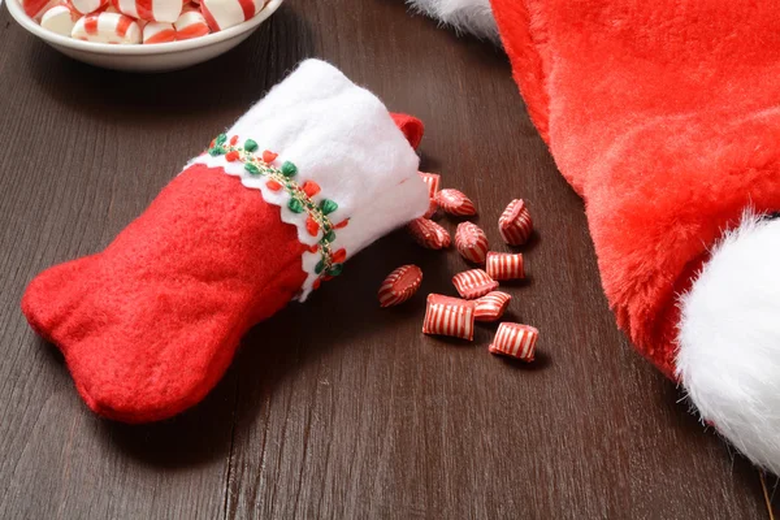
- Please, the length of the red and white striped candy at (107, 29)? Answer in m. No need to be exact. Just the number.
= 0.03
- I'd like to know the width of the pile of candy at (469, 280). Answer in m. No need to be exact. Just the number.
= 0.06
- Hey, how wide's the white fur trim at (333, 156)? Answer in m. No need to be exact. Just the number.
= 0.07
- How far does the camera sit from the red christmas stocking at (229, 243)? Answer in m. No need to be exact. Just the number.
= 0.44
